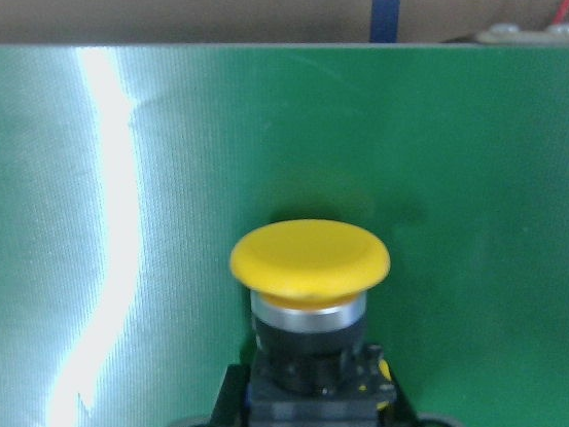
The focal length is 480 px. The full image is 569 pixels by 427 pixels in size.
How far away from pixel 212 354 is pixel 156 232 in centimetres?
4.3

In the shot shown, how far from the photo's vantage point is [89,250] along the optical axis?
0.14m

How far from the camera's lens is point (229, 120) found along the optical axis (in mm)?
130

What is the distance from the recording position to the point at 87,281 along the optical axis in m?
0.14

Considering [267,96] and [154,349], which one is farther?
[154,349]

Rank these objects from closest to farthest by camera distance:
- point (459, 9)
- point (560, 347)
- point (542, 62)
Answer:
point (542, 62) → point (560, 347) → point (459, 9)

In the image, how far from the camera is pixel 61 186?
0.14 m

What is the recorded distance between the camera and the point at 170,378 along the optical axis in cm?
15.2

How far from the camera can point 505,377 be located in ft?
0.48

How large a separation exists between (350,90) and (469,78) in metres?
0.03

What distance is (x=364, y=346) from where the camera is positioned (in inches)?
5.20

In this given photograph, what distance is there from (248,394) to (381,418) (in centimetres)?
3.5

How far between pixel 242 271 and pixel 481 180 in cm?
6.8

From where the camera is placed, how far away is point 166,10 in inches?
7.45

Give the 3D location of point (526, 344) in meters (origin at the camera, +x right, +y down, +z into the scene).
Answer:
(0.071, 0.038, 0.142)

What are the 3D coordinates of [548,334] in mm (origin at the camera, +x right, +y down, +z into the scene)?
(77, 35, 141)

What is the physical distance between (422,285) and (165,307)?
7.7cm

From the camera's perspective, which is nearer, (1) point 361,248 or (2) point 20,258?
(1) point 361,248

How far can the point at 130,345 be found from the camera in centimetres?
15.0

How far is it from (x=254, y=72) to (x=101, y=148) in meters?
0.05

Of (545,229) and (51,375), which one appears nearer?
(545,229)

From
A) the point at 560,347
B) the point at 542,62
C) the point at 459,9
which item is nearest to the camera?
the point at 542,62

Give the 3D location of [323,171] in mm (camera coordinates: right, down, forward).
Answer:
(11, -12, 132)
